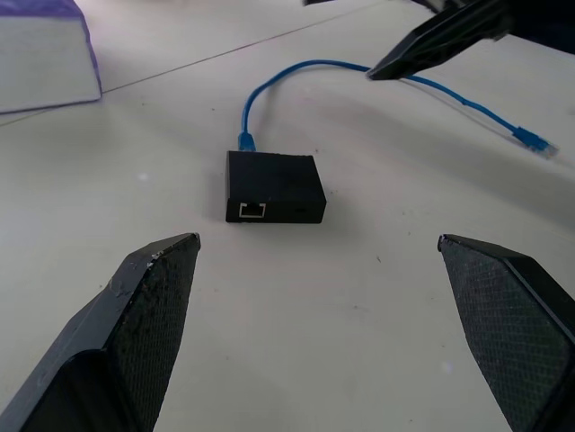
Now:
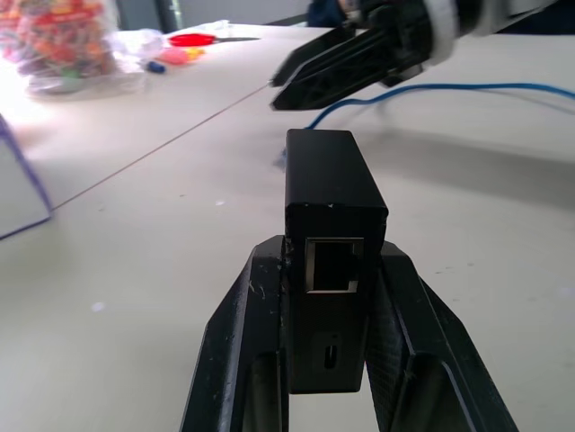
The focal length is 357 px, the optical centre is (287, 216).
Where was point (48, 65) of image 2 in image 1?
out of view
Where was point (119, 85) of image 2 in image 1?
out of view
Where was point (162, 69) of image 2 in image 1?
out of view
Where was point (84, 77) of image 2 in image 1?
out of view
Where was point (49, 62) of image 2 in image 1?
out of view
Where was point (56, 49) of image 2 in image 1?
out of view
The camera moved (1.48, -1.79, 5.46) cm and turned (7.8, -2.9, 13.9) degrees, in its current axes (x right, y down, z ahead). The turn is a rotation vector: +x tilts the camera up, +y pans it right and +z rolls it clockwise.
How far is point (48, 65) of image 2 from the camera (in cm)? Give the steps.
Same point in image 1: out of view, so can't triangulate
Estimated depth: about 36.8 cm
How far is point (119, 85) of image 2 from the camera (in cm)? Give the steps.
Same point in image 1: out of view, so can't triangulate
Estimated depth: about 39.4 cm
